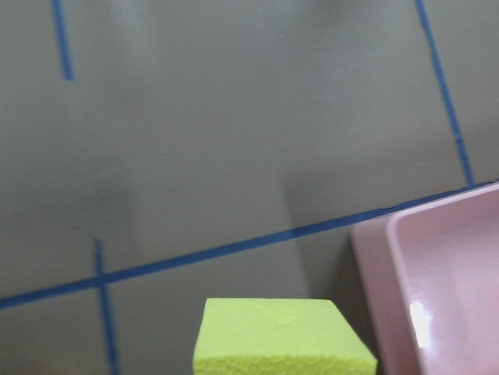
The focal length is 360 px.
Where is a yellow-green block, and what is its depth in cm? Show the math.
Pixel: (250, 336)
Edge pixels: (199, 336), (356, 336)
Apparent size = 356 − 199 = 157 px
Physical size ≈ 5.7 cm
Depth = focal length × physical size / apparent size = 360 × 5.7 / 157 = 13.1 cm
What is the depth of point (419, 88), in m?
0.410
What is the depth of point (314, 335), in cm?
13.2
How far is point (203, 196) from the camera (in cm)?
37.0
